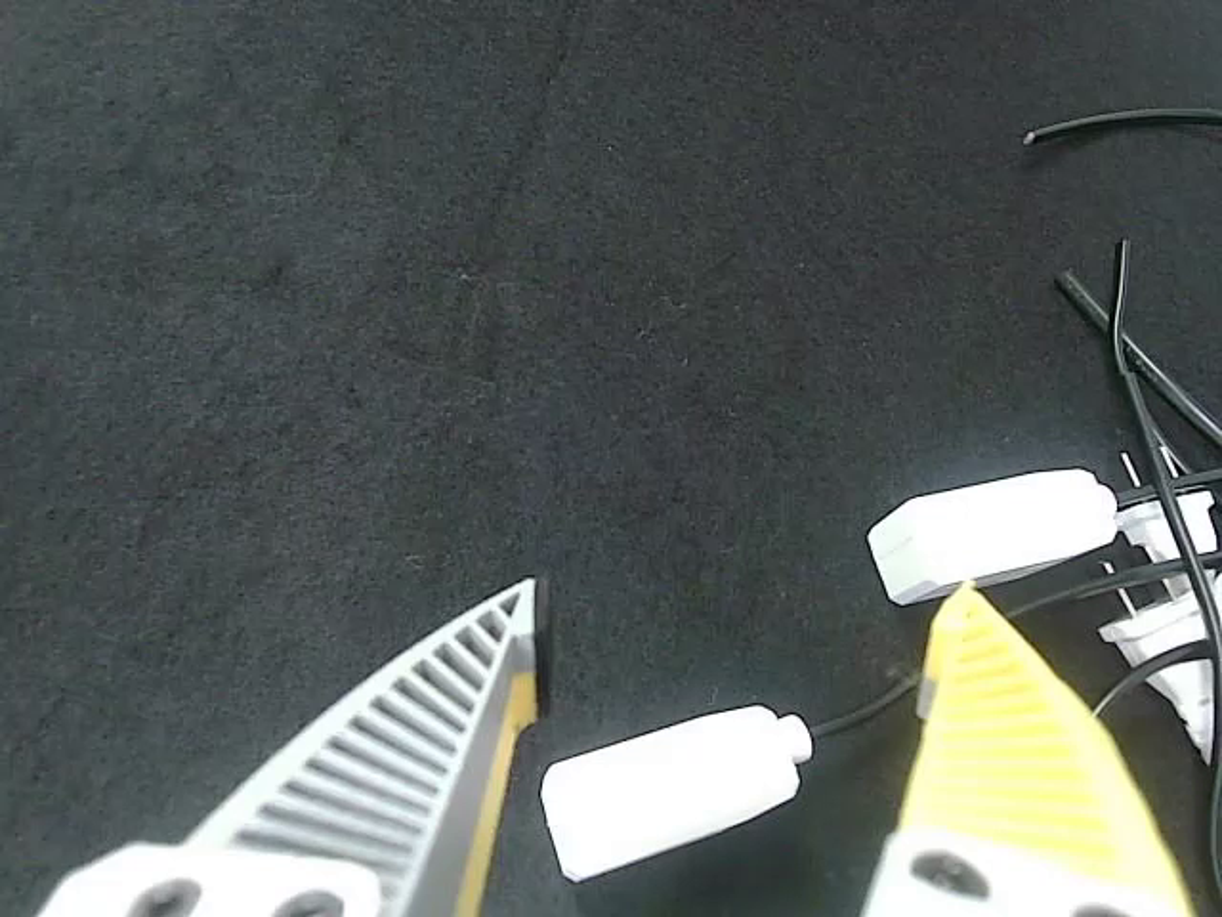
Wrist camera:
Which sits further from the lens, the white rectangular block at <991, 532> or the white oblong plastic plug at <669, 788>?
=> The white rectangular block.
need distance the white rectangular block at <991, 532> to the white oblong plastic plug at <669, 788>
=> Around 9.1 centimetres.
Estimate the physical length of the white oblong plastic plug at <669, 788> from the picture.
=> Around 5.7 centimetres.
